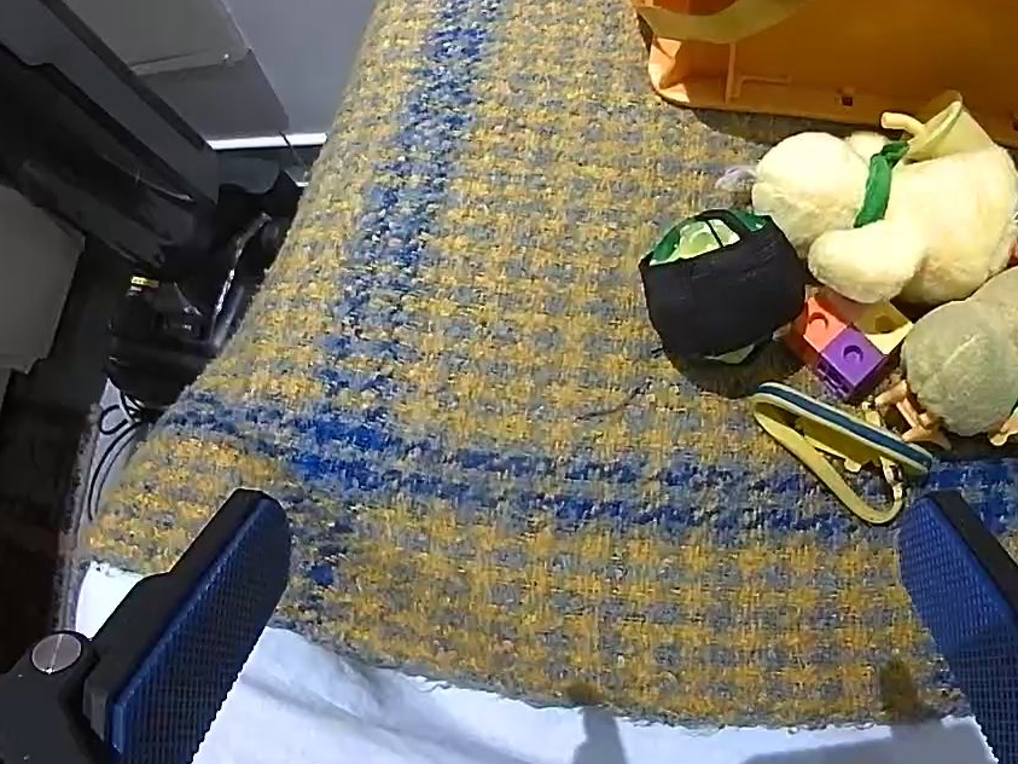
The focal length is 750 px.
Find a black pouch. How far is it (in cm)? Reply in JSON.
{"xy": [719, 289], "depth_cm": 27.6}
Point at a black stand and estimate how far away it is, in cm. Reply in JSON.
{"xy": [0, 71], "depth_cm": 39.3}
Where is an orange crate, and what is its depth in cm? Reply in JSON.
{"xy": [894, 59], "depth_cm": 31.2}
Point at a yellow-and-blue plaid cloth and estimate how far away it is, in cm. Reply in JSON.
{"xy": [483, 337], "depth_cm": 32.4}
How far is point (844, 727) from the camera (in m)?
0.226
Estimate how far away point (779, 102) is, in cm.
33.6
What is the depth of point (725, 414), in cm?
29.2
